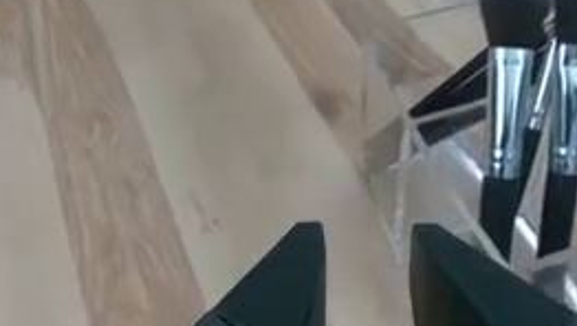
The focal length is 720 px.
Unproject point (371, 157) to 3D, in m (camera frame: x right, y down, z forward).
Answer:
(0.040, -0.003, 0.343)

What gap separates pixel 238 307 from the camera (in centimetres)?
7.8

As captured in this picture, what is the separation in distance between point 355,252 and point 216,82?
130 mm

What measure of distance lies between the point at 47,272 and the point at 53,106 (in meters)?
0.10

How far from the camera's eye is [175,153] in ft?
1.14

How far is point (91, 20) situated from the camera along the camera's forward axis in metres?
0.42

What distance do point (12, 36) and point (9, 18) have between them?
19mm

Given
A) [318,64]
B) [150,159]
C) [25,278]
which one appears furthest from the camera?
[318,64]

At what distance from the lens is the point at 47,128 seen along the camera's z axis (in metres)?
0.36

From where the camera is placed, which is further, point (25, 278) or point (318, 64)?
point (318, 64)

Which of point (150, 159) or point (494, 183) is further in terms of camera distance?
point (150, 159)

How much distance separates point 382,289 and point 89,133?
167 millimetres

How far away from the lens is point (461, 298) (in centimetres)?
8.1

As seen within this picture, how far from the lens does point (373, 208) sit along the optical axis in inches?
12.67

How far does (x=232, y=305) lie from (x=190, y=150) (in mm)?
275

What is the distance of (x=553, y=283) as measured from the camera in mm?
254

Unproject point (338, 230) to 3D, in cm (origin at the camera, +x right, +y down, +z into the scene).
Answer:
(2.2, 2.9, 31.4)

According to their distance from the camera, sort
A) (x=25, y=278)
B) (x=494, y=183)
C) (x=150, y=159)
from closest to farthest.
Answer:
(x=494, y=183) → (x=25, y=278) → (x=150, y=159)

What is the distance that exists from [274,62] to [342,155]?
7.9 cm

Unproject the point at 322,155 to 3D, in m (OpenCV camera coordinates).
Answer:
(0.016, -0.004, 0.344)

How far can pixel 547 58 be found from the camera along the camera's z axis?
23.2cm

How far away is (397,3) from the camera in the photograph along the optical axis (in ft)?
1.40
